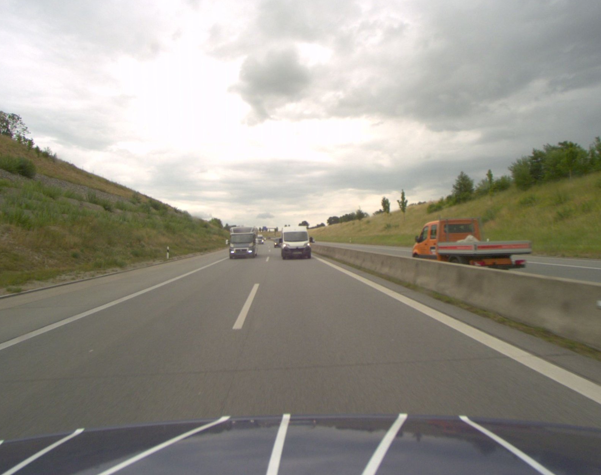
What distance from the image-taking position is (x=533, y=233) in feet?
36.7

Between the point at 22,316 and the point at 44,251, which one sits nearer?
the point at 22,316

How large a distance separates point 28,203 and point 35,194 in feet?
17.3

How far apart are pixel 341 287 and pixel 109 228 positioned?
79.2ft

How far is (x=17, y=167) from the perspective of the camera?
3732 cm

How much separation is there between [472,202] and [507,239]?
164 feet

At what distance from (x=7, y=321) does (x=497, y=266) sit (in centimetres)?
1348

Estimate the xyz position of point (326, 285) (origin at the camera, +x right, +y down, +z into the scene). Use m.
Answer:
(0.83, 1.63, 11.55)

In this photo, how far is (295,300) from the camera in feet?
30.2

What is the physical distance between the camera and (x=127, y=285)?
44.2 feet

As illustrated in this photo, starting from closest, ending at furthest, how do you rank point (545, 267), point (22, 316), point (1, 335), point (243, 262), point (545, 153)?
point (1, 335), point (22, 316), point (545, 267), point (243, 262), point (545, 153)

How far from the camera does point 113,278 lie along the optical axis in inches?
632

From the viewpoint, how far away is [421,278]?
9.98 meters

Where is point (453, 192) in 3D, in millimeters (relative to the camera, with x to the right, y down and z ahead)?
(27199, -8013, 62914)

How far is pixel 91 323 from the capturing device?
23.5 feet

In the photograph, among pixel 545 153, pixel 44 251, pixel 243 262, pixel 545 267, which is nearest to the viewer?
pixel 545 267

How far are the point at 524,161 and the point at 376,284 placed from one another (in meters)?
49.5

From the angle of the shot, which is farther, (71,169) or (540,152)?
(71,169)

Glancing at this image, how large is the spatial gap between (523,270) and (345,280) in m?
5.46

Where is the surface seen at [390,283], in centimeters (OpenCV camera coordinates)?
(292, 153, 1149)

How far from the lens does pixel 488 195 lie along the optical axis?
184 feet

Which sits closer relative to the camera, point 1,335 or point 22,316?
point 1,335

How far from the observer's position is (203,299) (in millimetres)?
9679
